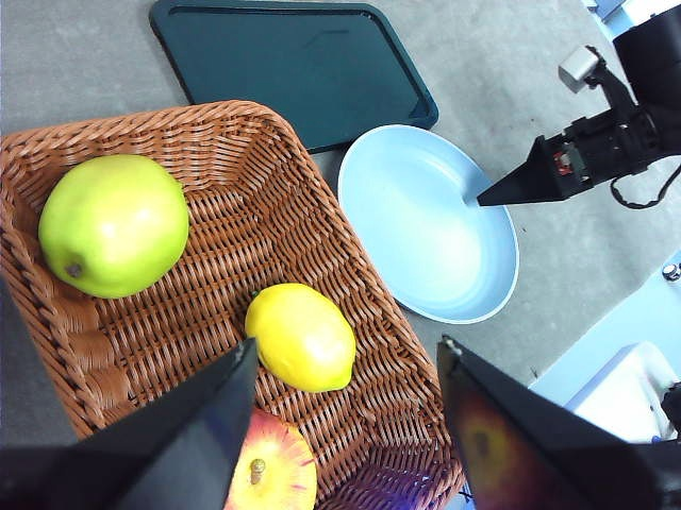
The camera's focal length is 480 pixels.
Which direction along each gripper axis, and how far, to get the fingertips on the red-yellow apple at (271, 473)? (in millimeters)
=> It's 37 mm to the left, 110 mm down and 69 mm forward in the gripper's frame.
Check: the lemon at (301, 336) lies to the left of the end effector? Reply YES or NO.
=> YES
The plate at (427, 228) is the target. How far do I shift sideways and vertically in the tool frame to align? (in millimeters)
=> The in-plane displacement from the gripper axis to the plate at (427, 228) amounts to 76 mm to the right and 67 mm down.
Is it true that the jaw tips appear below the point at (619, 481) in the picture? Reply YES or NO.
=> NO.
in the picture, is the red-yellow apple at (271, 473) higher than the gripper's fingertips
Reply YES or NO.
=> NO.
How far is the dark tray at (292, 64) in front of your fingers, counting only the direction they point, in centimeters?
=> 38.5 cm.
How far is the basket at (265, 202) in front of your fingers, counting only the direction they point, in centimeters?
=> Roughly 24.3 cm.
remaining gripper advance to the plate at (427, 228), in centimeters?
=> Around 33.0 cm to go.
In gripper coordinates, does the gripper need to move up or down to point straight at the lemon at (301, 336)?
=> To aim directly at the lemon at (301, 336), the end effector must shift, in its own frame, down.
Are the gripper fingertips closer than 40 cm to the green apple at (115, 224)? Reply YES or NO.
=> YES
